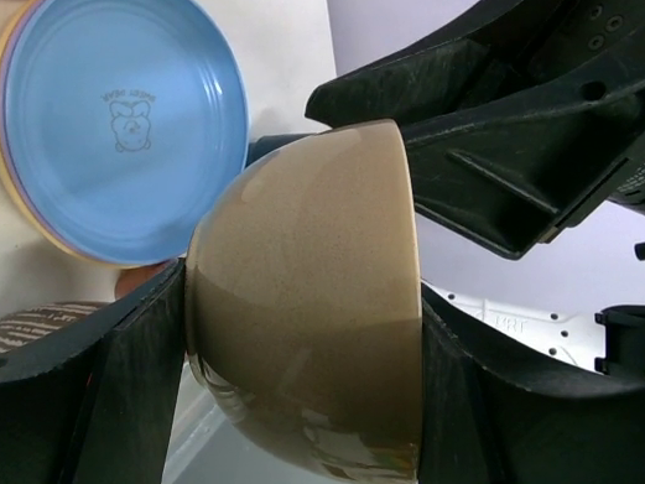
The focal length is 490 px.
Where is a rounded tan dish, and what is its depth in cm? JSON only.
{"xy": [303, 275], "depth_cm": 11.2}
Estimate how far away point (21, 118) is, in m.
0.277
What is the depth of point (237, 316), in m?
0.116
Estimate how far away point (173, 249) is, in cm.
37.0
